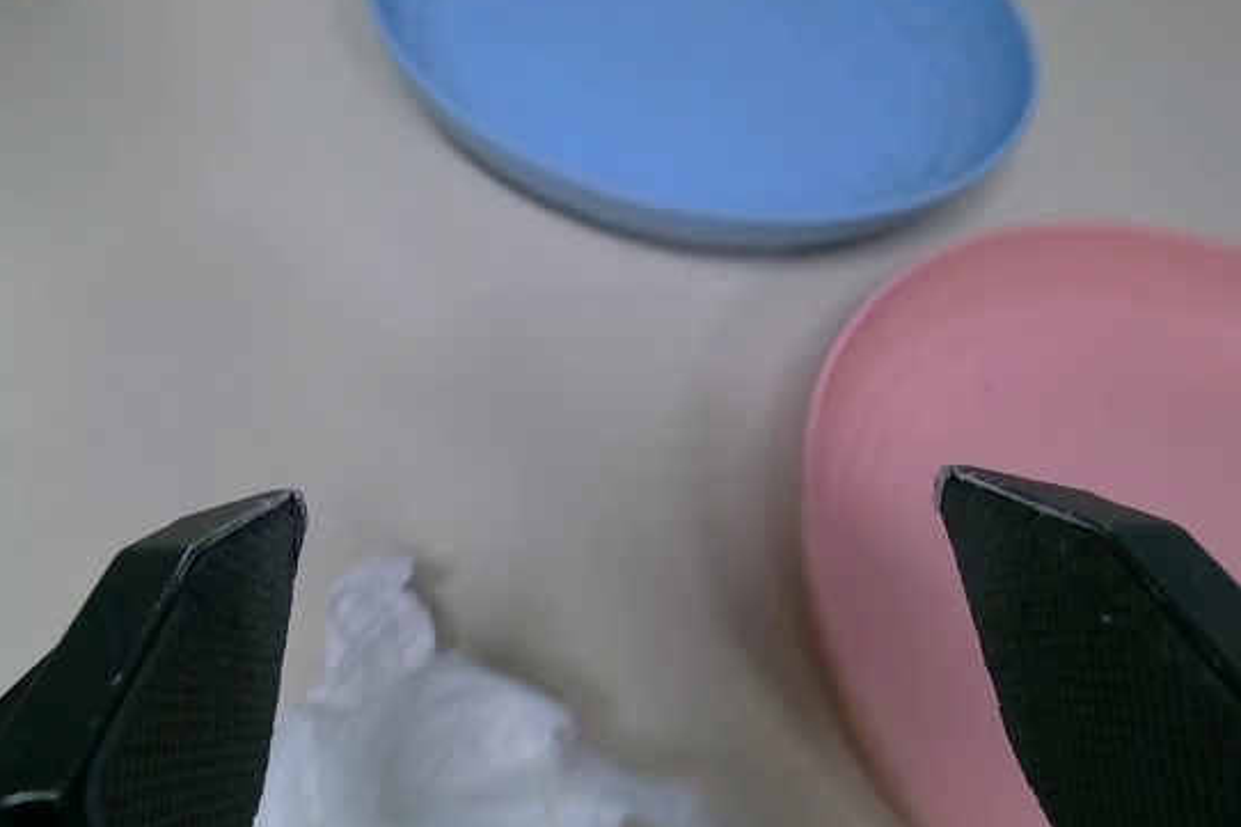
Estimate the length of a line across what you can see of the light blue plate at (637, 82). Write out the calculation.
Physical size ≈ 17.7 cm
Opposite edges: (410, 82), (1033, 82)
Apparent size = 1033 − 410 = 623 px
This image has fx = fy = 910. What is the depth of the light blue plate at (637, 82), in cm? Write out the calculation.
Distance = focal length × physical size ÷ apparent size = 910 × 17.7 ÷ 623 = 25.9 cm
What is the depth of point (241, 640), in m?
0.082
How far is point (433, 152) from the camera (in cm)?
24.4
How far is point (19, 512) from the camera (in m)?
0.176
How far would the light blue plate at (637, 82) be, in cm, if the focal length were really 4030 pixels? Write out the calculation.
Distance = focal length × physical size ÷ apparent size = 4030 × 17.7 ÷ 623 = 114.5 cm
